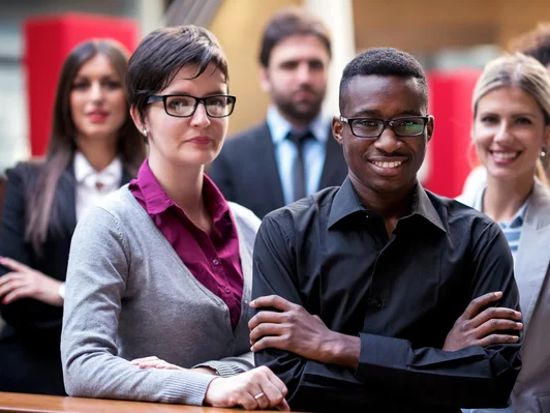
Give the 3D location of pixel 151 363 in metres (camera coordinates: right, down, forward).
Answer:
(-0.33, 0.42, 2.27)

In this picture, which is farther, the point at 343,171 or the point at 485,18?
the point at 485,18

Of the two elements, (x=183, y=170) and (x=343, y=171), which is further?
(x=343, y=171)

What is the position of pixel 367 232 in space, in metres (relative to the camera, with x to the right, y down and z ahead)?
(0.25, 0.07, 2.28)

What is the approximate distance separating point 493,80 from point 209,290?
1180 millimetres

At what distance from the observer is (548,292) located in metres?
2.58

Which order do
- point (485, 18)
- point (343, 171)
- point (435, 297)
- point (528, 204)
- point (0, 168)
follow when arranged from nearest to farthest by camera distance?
point (435, 297) < point (528, 204) < point (343, 171) < point (485, 18) < point (0, 168)

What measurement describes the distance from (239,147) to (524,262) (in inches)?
67.4

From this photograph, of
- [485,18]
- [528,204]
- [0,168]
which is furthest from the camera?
[0,168]

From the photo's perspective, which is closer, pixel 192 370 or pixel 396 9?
pixel 192 370

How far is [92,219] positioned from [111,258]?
130 mm

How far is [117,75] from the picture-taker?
3694mm

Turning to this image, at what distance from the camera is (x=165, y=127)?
8.14 ft

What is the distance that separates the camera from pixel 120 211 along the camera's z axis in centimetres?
243

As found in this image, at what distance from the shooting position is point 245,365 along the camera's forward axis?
2.47 m

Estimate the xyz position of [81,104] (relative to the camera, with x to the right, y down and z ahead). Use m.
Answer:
(-0.83, -0.44, 3.65)

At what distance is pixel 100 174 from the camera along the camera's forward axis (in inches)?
143

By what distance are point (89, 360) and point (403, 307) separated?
826 millimetres

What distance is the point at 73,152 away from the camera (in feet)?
12.1

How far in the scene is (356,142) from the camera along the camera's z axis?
7.31 ft

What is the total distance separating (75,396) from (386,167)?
102 centimetres

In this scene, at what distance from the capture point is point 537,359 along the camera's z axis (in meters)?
2.55

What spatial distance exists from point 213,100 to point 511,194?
105 centimetres
